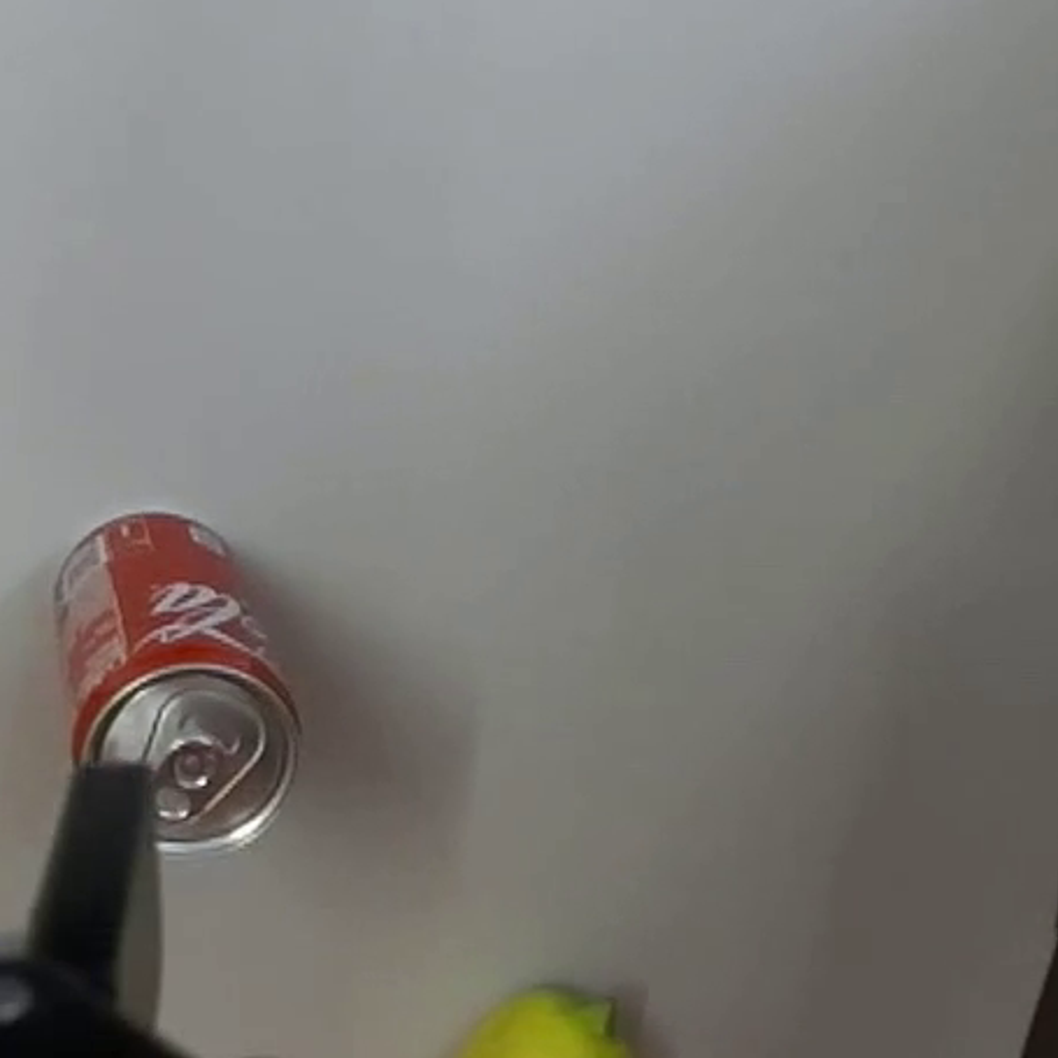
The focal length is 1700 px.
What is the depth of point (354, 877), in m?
0.553
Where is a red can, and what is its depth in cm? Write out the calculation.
Pixel: (166, 615)
Opposite edges: (65, 695), (280, 668)
Size in the image = √((280 − 65)² + (695 − 668)²) = 217 px
Real size ≈ 5.4 cm
Depth = focal length × real size / size in the image = 1700 × 5.4 / 217 = 42.3 cm
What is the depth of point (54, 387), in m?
0.469
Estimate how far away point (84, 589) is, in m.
0.467
